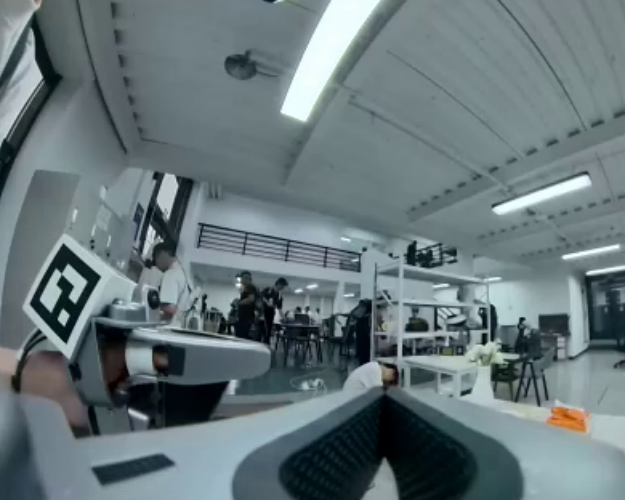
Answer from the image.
Checking: how far is the spot at (430, 50) from my camera right now? -> 4.2 ft
Checking: how far is the spot at (313, 191) from my camera right now? -> 10.5 ft
Checking: how far is the spot at (308, 76) from my camera right now? -> 4.4 ft
